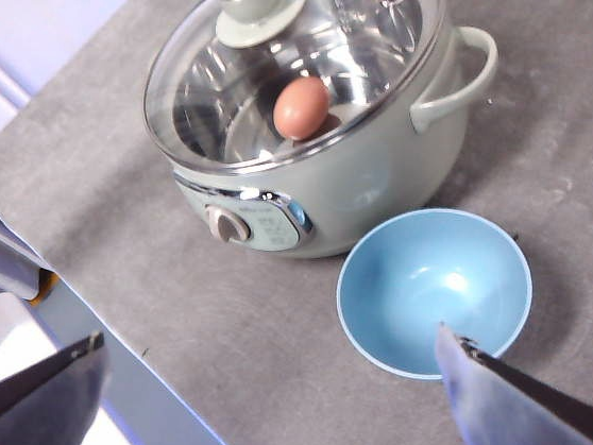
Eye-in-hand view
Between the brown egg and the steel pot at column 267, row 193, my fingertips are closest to the steel pot.
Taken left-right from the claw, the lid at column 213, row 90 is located 6.0 cm left.
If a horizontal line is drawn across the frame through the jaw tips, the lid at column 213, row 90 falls above it.
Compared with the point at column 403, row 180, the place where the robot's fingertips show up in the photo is lower.
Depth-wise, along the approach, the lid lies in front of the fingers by 36.2 cm.
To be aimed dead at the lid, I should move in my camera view up.
